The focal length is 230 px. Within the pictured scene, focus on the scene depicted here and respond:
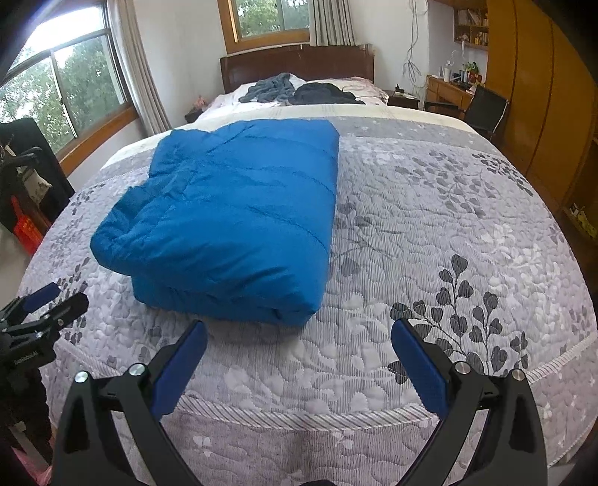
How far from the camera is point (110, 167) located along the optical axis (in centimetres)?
59.0

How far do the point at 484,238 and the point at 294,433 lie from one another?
1.088 ft

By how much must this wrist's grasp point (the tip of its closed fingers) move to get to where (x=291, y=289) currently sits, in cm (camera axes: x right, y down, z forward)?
(-0.6, -1.3, 2.9)

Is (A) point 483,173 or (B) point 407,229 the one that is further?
(A) point 483,173

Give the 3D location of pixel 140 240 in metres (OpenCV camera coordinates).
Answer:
(-0.126, -0.012, 0.152)

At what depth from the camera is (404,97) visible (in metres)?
1.862

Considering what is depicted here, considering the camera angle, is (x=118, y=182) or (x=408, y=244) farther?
(x=118, y=182)

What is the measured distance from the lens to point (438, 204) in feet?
0.963

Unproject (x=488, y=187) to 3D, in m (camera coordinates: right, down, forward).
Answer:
(0.360, -0.129, 0.312)

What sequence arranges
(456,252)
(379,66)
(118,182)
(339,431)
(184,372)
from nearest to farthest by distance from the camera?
(184,372) → (339,431) → (456,252) → (118,182) → (379,66)

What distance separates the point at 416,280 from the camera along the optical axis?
0.739 ft

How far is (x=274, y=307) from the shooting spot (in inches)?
6.50

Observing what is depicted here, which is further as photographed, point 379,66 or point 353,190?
point 379,66

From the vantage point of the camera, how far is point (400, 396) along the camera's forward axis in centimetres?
16.0

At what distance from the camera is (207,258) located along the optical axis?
0.498ft

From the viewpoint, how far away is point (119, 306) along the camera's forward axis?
0.781ft

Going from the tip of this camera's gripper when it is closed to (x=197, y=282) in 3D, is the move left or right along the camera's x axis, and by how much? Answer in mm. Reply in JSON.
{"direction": "left", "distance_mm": 75}

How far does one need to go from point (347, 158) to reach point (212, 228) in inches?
12.27

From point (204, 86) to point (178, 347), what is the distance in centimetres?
325.4

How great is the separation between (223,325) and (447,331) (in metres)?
0.228

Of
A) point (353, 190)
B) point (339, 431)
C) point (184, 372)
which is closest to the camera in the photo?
point (184, 372)

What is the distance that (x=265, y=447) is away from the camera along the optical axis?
0.144 metres

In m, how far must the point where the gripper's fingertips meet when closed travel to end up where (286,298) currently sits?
0.031

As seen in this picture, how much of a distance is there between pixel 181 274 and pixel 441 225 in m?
0.308

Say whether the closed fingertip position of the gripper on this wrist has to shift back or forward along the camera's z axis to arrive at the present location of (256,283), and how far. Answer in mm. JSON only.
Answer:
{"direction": "forward", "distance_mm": 25}

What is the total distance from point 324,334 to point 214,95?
3158 mm

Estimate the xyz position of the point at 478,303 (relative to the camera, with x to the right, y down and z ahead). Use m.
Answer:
(0.202, 0.054, 0.197)
